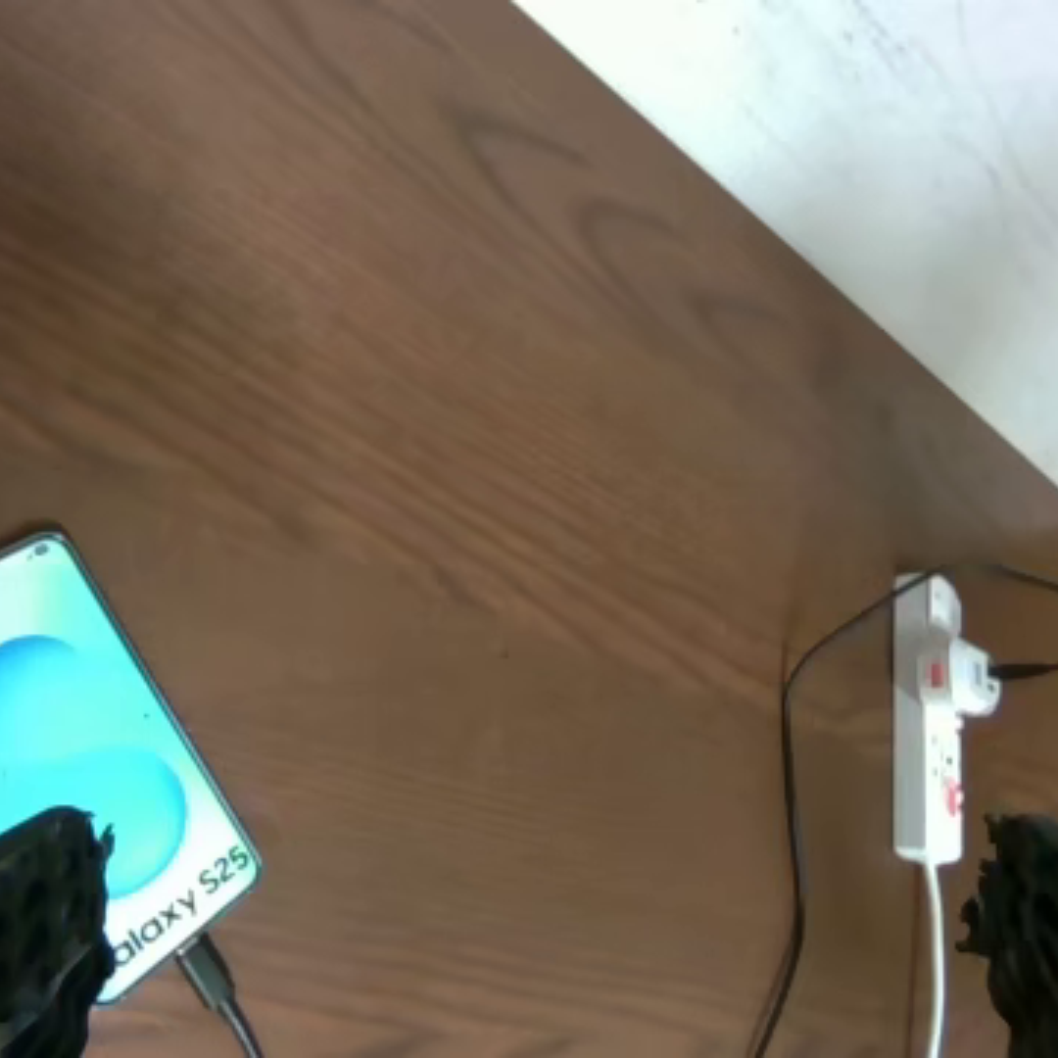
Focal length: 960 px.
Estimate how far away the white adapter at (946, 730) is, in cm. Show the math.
Actual span ≈ 20.1 cm
Opposite edges: (946, 580), (946, 862)
Span in pixels = 862 - 580 = 282 px
Distance = focal length × actual span / span in pixels = 960 × 20.1 / 282 = 68.4 cm
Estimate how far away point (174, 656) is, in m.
0.349
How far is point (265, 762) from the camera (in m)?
0.365
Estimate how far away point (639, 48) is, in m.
0.562
